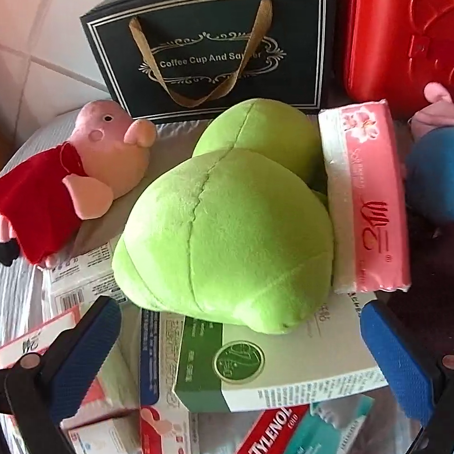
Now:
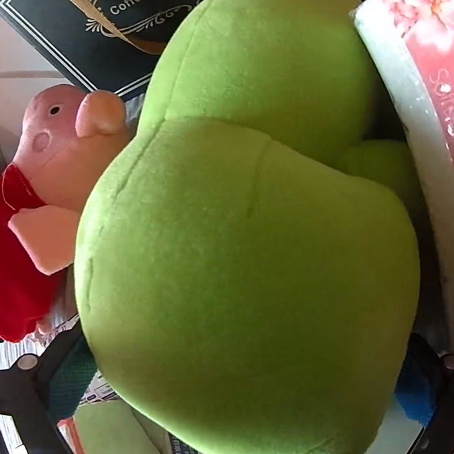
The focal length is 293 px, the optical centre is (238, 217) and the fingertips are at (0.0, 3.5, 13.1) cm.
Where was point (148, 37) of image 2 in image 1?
[177, 90]
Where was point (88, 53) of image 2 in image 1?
[131, 83]
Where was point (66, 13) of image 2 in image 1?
[130, 52]
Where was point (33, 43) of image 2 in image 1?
[98, 62]
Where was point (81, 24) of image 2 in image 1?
[137, 64]
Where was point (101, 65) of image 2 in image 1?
[135, 94]
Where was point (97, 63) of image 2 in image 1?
[133, 92]
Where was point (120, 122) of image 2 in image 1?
[152, 141]
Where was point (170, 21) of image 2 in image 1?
[194, 84]
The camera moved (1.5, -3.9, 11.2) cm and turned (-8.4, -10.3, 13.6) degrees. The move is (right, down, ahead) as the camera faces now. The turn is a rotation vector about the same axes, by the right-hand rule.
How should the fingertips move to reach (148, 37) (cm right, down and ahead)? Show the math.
In image 1: (177, 90)
Lens distortion: too large to triangulate
Estimated depth ≈ 19.1 cm
Right of the camera ≈ -7.1 cm
Down from the camera ≈ -14.2 cm
From the fingertips = (right, down, depth) − fingertips = (-7.1, -14.2, 19.1) − (0.0, 3.5, 13.1) = (-7.1, -17.7, 6.0) cm
Between the fingers? no
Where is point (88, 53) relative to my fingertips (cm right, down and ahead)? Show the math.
In image 1: (131, 83)
Lens distortion: too large to triangulate
Estimated depth ≈ 19.6 cm
Right of the camera ≈ -12.7 cm
Down from the camera ≈ -13.9 cm
From the fingertips = (right, down, depth) − fingertips = (-12.7, -13.9, 19.6) − (0.0, 3.5, 13.1) = (-12.7, -17.4, 6.5) cm
Between the fingers? no
